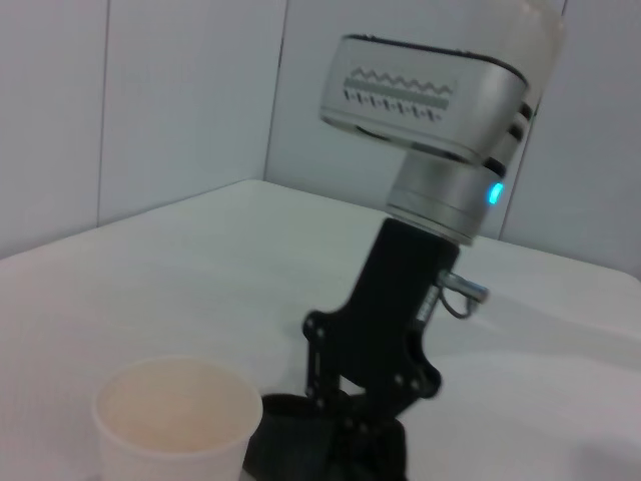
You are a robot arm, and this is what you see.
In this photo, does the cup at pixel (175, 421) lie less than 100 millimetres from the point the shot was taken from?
No.
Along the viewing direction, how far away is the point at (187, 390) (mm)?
It's about 294 millimetres away.
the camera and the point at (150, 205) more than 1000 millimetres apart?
No.
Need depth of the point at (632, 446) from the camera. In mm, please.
Looks like 442 millimetres.
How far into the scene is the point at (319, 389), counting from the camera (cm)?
It's 33.0 centimetres away.
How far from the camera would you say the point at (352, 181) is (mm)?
Depth: 973 millimetres.
